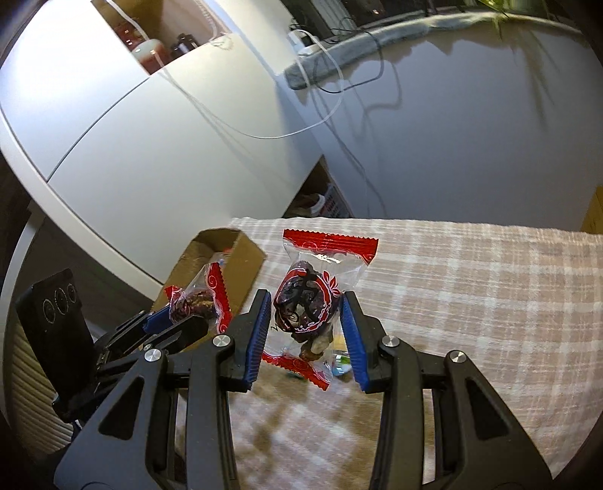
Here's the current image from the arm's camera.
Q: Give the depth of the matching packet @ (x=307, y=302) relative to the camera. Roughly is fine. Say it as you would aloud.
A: Four inches
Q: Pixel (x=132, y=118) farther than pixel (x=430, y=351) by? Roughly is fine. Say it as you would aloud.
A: Seven inches
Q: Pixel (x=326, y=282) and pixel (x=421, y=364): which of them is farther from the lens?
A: Pixel (x=326, y=282)
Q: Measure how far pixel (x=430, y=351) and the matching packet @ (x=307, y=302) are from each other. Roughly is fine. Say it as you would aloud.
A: Six inches
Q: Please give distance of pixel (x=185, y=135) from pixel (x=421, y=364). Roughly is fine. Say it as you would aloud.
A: Twenty-two inches
